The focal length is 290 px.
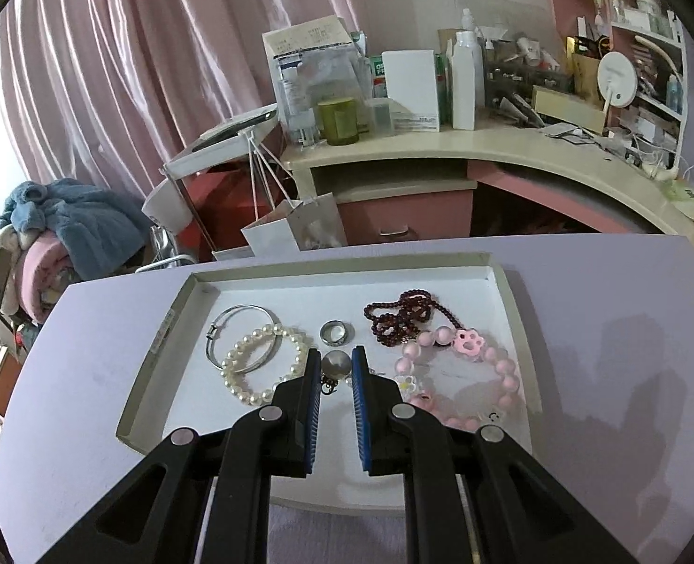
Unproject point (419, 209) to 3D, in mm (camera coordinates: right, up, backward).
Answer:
(162, 160, -617)

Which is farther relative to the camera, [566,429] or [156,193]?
[156,193]

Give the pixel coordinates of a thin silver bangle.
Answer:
[217, 350]

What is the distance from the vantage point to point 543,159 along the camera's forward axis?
16.75 inches

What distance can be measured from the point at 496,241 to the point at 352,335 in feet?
0.583

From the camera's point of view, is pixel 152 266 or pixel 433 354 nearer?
pixel 433 354

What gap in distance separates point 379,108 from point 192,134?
0.629 metres

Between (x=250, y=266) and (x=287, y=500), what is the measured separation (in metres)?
0.205

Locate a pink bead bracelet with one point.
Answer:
(468, 354)

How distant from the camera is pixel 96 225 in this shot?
2.240 ft

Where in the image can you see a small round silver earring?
(335, 364)

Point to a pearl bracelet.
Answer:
(262,364)

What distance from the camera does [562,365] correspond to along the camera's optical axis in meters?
0.166

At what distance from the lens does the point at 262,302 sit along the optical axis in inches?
10.35

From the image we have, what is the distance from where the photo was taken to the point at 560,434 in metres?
0.133

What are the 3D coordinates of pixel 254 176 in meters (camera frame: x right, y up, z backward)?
(-0.177, 0.204, -0.516)

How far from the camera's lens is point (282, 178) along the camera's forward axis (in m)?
0.555

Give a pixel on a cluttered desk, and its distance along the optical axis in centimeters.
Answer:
(478, 143), 49.3 centimeters

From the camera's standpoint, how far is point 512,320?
0.187 meters

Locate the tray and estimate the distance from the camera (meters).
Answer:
(149,368), 0.205 meters

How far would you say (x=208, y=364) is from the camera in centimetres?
22.4

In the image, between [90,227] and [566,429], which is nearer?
[566,429]

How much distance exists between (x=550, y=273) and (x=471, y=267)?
0.088m
